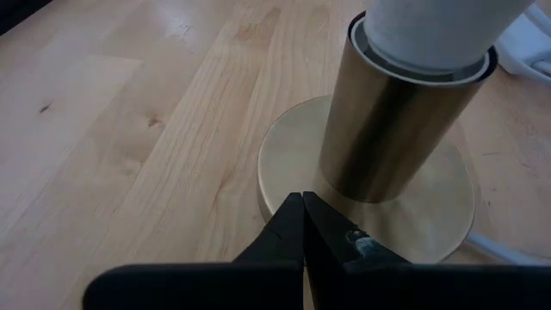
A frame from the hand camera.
Query: Could you estimate how far pixel 71,106 is from the camera?
(A) 36.6 cm
(B) 17.3 cm
(C) 77.5 cm
(D) 164.2 cm
Result: B
Query: Given pixel 382,128 and pixel 479,269, return the one closer to the camera.
(A) pixel 479,269
(B) pixel 382,128
Result: A
Query: Tell me by how much pixel 427,195 is farther from the camera than pixel 367,257.
(A) 10.4 cm
(B) 6.0 cm
Result: B
Query: From where this photo was taken, how far away is pixel 226,117?
(A) 16.8 cm
(B) 29.7 cm
Result: A
Query: Determine the distance from pixel 382,128 to pixel 507,90.
(A) 16.4 cm
(B) 26.9 cm
Result: A
Query: Need depth of pixel 507,90 from the camera.
(A) 7.3 cm
(B) 18.5 cm
(C) 4.6 cm
(D) 11.6 cm
Result: B
Query: Checking: how far is pixel 71,106 from pixel 367,257?
(A) 33.1 cm
(B) 19.3 cm
Result: B
